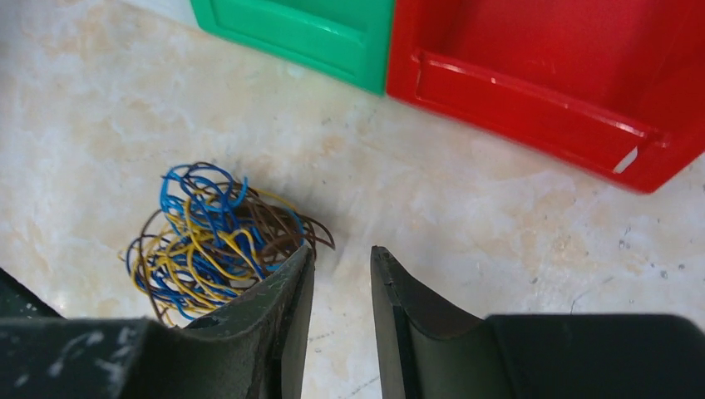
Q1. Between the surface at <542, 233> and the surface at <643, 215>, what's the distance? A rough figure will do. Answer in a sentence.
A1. The direct distance between the surface at <542, 233> and the surface at <643, 215> works out to 4 cm.

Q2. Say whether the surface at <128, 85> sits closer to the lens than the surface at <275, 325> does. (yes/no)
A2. No.

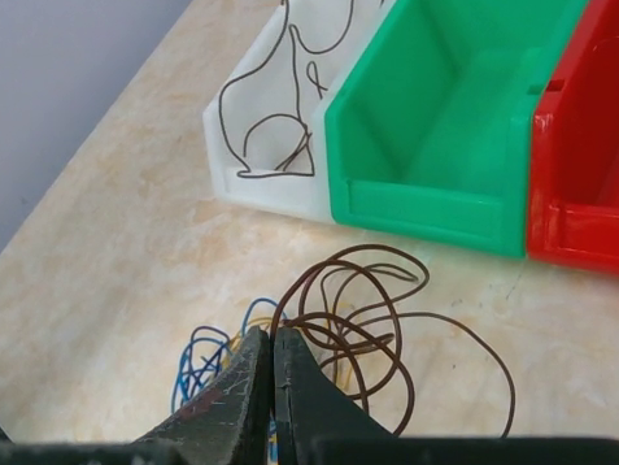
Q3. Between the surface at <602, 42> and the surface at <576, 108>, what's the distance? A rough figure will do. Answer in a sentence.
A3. The direct distance between the surface at <602, 42> and the surface at <576, 108> works out to 4 cm.

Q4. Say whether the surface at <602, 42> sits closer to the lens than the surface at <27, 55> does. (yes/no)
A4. Yes.

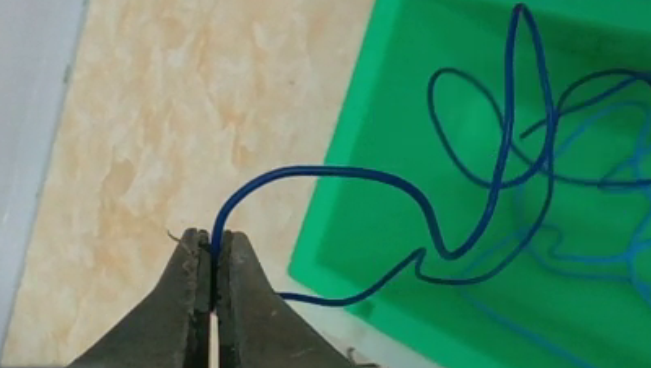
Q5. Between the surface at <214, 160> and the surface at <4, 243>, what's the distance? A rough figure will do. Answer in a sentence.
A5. The direct distance between the surface at <214, 160> and the surface at <4, 243> works out to 23 cm.

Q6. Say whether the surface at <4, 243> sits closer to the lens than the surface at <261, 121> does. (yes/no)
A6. No.

